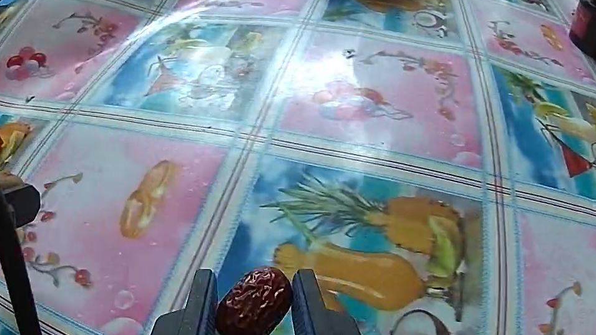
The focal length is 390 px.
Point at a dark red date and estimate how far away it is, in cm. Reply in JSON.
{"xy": [259, 298], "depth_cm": 11.3}
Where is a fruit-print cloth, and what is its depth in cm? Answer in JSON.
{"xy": [502, 203], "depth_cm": 18.3}
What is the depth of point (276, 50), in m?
0.287
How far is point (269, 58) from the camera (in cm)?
28.0
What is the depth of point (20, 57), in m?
0.319
